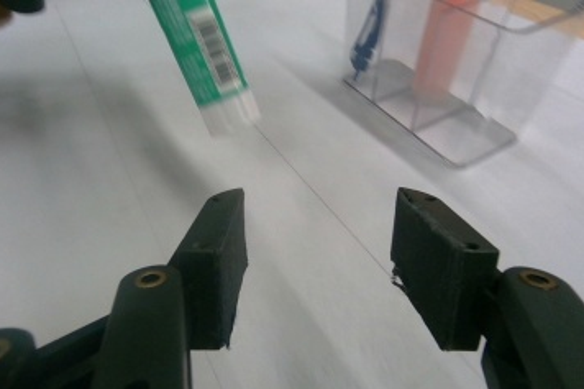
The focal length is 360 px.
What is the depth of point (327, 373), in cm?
14.9
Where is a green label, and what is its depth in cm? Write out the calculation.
Pixel: (191, 20)
Opposite edges: (174, 55), (227, 34)
Span in the image = √((227 - 174)² + (55 - 34)²) = 57 px
Actual span ≈ 2.5 cm
Depth = focal length × actual span / span in the image = 360 × 2.5 / 57 = 15.8 cm
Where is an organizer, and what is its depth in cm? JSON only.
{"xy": [456, 59], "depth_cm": 18.5}
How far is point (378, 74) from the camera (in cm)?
24.8
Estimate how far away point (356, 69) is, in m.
0.269
